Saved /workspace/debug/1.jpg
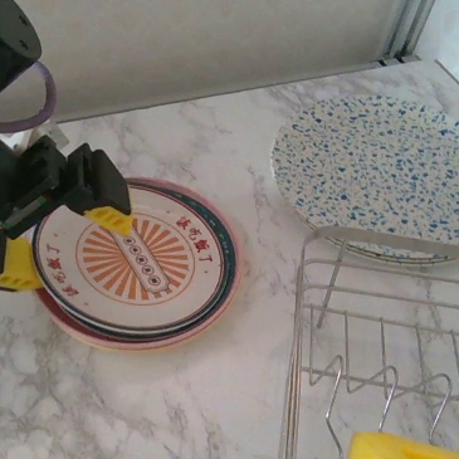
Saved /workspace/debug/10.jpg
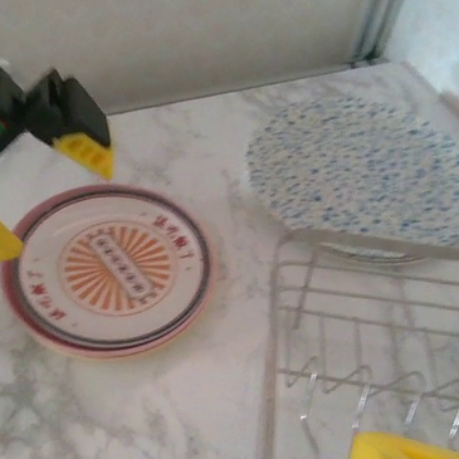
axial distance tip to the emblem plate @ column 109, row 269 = 363 mm.
